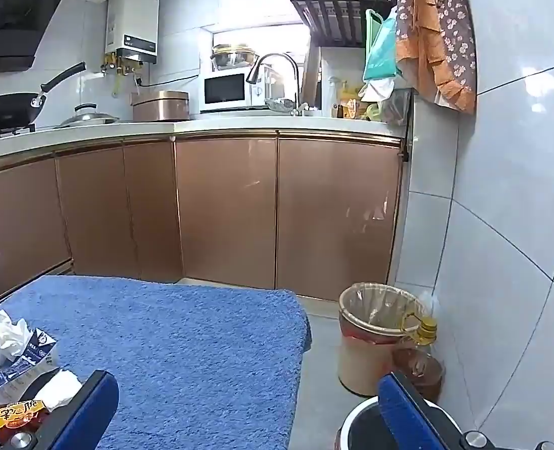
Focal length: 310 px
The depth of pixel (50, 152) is 26.5 inches.
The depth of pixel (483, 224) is 23.0 inches.
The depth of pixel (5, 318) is 11.8 inches.
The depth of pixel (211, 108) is 68.1 inches.
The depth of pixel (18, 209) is 23.1 inches.
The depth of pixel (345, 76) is 59.1 inches.
